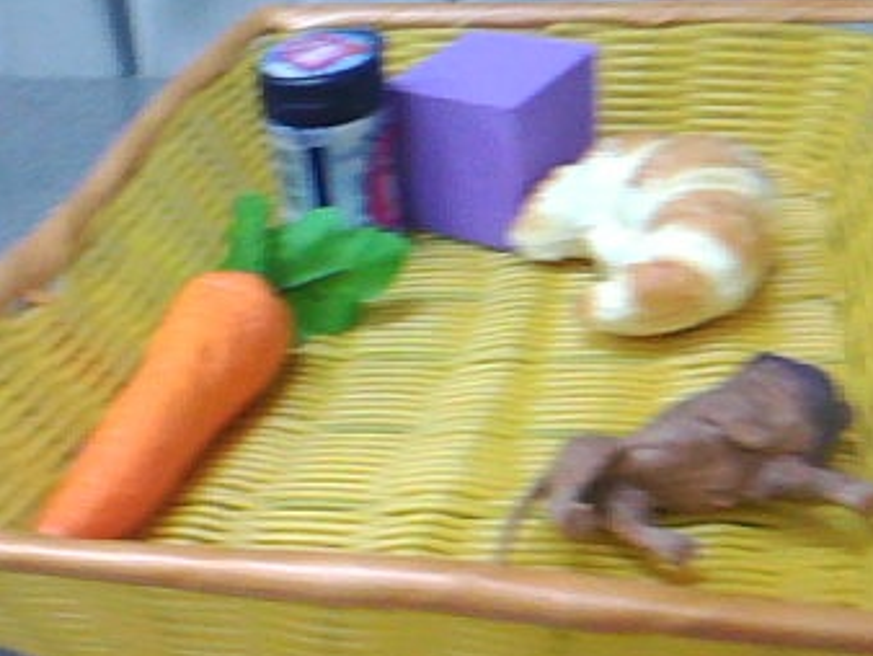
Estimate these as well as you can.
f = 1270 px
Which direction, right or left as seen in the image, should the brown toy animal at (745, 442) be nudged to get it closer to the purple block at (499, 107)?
Left
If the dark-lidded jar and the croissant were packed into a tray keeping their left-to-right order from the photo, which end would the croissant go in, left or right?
Right
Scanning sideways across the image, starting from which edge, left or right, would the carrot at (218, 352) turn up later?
Right
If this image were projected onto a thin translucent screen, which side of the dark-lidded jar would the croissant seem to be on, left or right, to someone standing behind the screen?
Left
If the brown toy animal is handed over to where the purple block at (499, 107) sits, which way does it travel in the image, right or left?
Left
